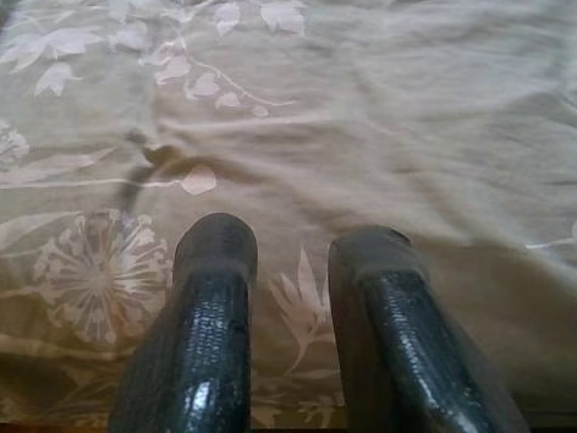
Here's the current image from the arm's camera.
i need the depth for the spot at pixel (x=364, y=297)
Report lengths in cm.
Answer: 7.0
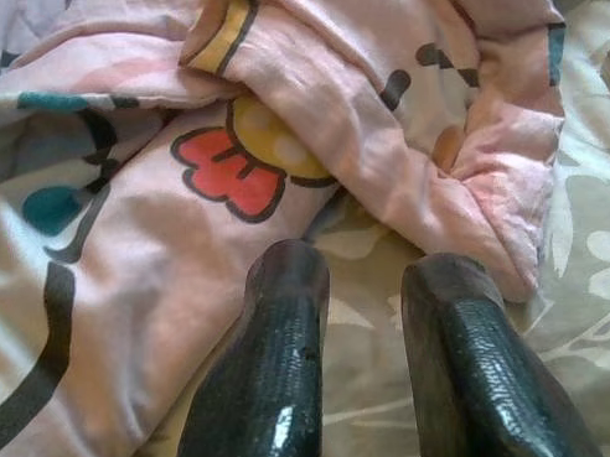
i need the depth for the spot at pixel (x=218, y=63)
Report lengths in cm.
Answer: 21.4
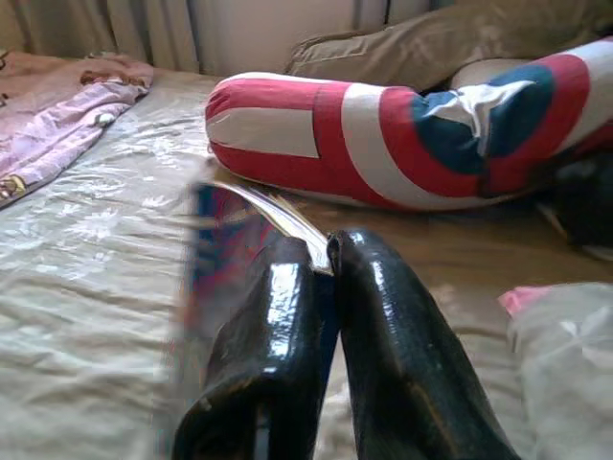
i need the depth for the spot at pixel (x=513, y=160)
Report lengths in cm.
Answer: 57.4
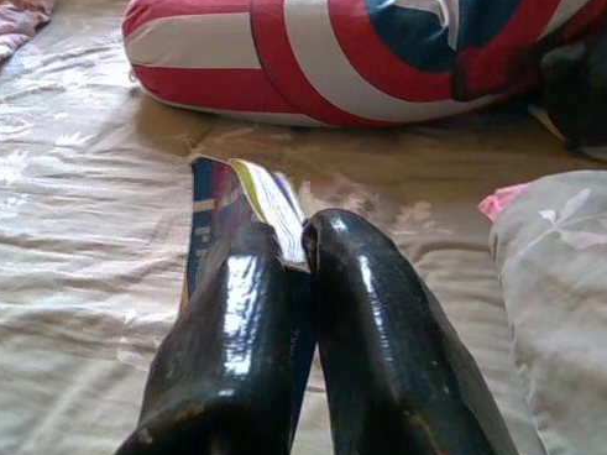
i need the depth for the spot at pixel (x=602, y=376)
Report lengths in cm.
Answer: 33.2
